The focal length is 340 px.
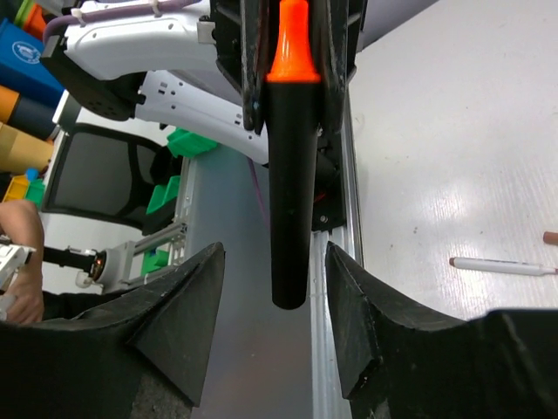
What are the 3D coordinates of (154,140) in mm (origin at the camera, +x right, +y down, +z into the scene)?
(-609, -311, 1592)

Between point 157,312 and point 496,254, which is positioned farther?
point 496,254

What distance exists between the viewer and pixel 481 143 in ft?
1.486

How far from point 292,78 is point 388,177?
1.563 ft

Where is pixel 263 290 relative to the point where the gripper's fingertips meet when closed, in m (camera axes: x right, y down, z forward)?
(-0.036, 0.137, 0.500)

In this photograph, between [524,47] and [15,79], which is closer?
[524,47]

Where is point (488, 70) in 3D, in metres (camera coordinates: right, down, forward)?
(0.287, -0.194, 0.479)

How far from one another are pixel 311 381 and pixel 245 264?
0.271 meters

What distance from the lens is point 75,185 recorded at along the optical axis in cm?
133.6

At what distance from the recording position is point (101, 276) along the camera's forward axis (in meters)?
1.002

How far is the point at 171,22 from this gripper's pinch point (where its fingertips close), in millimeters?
246

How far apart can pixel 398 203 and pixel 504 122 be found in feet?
0.563

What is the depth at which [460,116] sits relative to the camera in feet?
1.592

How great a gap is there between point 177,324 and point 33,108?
271.4cm

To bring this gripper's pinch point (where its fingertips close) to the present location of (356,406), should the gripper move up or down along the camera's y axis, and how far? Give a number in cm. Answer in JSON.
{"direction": "down", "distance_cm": 3.1}

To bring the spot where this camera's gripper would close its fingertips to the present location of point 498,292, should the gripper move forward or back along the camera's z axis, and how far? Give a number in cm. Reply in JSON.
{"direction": "forward", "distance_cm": 23.6}

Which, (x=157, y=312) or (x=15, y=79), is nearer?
(x=157, y=312)

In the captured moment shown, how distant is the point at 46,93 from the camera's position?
2230mm

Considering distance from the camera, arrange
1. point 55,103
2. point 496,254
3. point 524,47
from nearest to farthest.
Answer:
point 496,254, point 524,47, point 55,103

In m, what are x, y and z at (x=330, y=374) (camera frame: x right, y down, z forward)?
(0.065, 0.242, 0.495)

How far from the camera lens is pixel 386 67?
24.28 inches

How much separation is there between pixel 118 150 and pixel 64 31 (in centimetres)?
125.4

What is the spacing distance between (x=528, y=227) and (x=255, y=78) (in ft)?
1.349

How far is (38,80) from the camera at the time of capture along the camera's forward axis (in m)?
2.147

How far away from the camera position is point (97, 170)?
1410mm

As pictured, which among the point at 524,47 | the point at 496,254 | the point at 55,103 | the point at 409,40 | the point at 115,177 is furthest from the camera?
the point at 55,103

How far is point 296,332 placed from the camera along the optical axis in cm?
56.4
